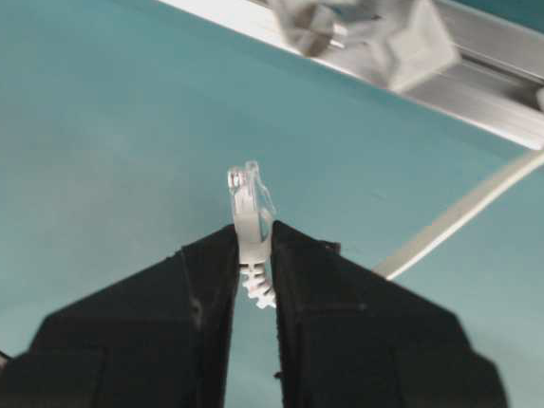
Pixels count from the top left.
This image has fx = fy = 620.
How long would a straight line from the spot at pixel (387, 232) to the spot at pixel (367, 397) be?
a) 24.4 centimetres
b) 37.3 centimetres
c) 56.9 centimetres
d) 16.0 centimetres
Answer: d)
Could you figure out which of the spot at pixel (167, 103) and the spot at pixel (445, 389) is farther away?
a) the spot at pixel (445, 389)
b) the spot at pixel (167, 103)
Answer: b)
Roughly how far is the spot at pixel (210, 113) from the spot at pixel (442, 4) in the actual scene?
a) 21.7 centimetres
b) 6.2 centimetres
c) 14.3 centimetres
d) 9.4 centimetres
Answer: d)
